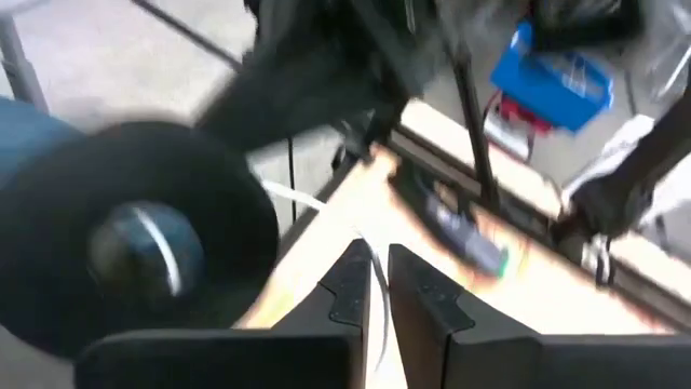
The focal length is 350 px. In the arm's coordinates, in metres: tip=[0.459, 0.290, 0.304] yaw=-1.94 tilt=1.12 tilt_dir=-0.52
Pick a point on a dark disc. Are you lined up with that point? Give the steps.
Dark disc: pixel (147, 162)
Going straight down, the gripper lands: below the image
Gap right in the image ≈ -0.067 m
Gap up in the image ≈ 0.001 m
Image right, in the arm's axes = (cos(yaw), sin(yaw)) = (cos(-1.94), sin(-1.94)) = (-0.361, -0.933)
Image up, in the arm's axes = (-sin(yaw), cos(yaw)) = (0.933, -0.361)
Move = gap right × image right + gap up × image up = -0.067 × (-0.361, -0.933) + 0.001 × (0.933, -0.361) = (0.025, 0.062) m
Goal = tip + move = (0.459, 0.290) + (0.025, 0.062) = (0.484, 0.352) m
Length of the move = √(0.025² + 0.062²) = 0.067 m
Lined up (within 0.02 m)? 0.067 ≥ 0.02, so no
